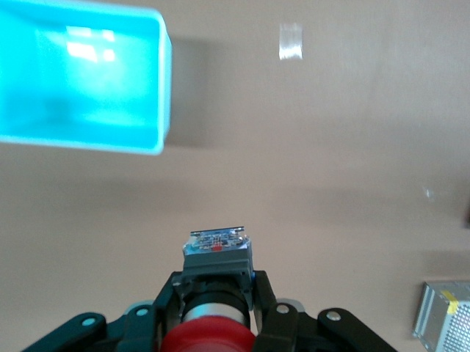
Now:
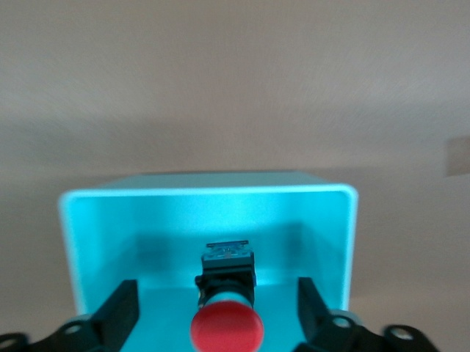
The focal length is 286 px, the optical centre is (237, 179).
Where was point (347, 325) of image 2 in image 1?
on the gripper
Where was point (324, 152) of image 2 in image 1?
[187, 23]
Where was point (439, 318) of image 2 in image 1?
[275, 173]
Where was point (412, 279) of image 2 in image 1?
[255, 138]
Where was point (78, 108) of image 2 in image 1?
out of view
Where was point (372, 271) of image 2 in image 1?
[224, 128]
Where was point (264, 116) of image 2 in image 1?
out of view
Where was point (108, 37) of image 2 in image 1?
out of view
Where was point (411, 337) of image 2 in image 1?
on the gripper
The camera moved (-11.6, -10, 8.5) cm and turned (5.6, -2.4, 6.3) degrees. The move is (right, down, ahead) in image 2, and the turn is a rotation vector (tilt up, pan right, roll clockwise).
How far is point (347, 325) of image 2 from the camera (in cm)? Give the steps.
Same point in image 1: it moves with the camera, so can't triangulate
Depth by eye ≈ 10.4 cm
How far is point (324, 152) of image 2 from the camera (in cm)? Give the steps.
Same point in image 1: (187, 23)
Lens distortion: small
Without the rotation = (187, 23) rotated by (-5.6, 2.4, -6.3) degrees = (187, 64)
Parallax in x = 187 - 324 = -137 px
Pixels from centre = 187 - 237 = -50 px
Depth = (focal length · move right - pixels from centre · move ahead) / parallax = (286 · (-11.6) - (-50) · 8.5) / (-137) = (-3317.6 - (-425)) / (-137) = -2892.6 / (-137) = 21.1 cm
